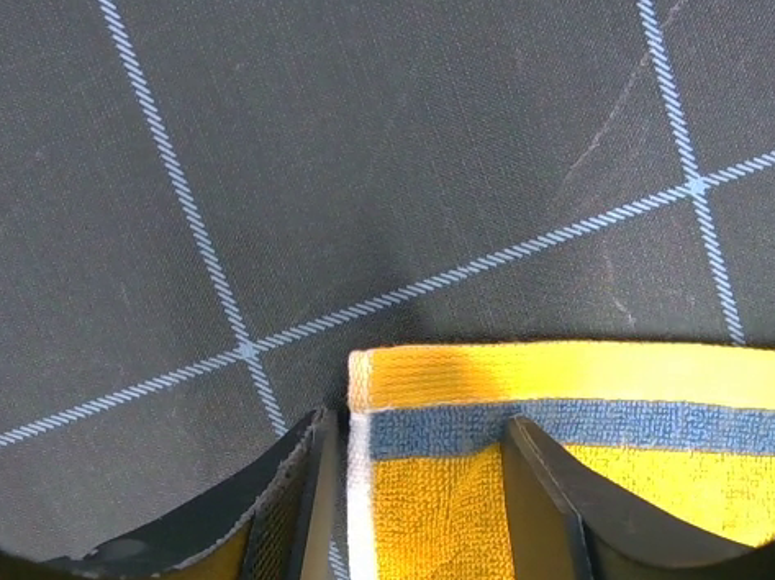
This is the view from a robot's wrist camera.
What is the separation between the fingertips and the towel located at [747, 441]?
7.6 cm.
